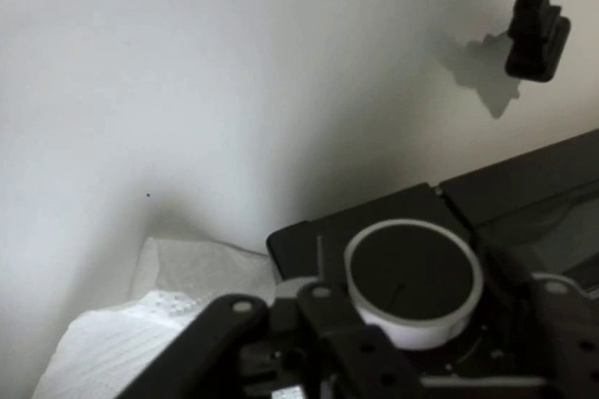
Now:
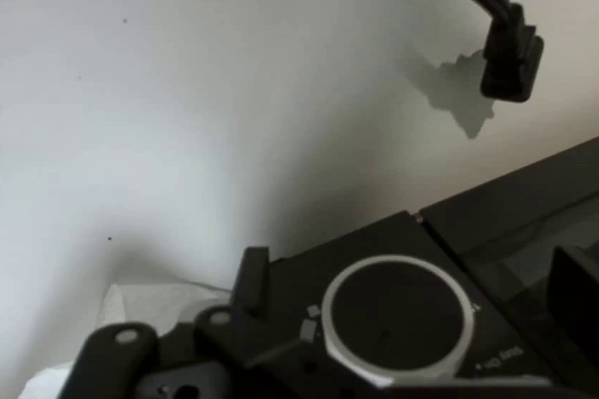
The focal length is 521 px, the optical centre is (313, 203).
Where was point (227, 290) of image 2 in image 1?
[255, 253]
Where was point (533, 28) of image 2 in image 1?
[558, 8]
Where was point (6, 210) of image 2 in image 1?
[58, 162]
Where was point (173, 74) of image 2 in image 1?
[212, 43]
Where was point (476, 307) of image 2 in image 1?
[486, 270]
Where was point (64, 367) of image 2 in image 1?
[104, 311]
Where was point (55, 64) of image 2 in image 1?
[107, 29]
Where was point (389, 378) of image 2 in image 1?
[403, 327]
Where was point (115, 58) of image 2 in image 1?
[160, 26]
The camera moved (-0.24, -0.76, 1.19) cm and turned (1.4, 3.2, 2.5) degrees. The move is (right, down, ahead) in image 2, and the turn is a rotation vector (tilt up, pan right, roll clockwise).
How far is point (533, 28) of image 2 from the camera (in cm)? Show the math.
In image 1: (558, 8)
Lens distortion: small
Without the rotation = (558, 8) rotated by (-1.4, -3.2, -2.5) degrees = (513, 17)
Disparity in x = 513 - 533 = -20 px
Pixels from centre = 513 - 313 = 200 px
Depth = (focal length · move right - pixels from centre · move ahead) / disparity = (521 · (-0.24) - 200 · 1.19) / (-20) = (-125.04 - 238) / (-20) = -363.04 / (-20) = 18.2 cm
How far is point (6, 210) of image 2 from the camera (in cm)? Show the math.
In image 1: (58, 162)
Lens distortion: small
Without the rotation = (58, 162) rotated by (-1.4, -3.2, -2.5) degrees = (20, 186)
Disparity in y = 186 - 210 = -24 px
Pixels from centre = 186 - 203 = -17 px
Depth = (focal length · move down - pixels from centre · move ahead) / disparity = (521 · (-0.76) - (-17) · 1.19) / (-24) = (-395.96 - (-20.23)) / (-24) = -375.73 / (-24) = 15.7 cm
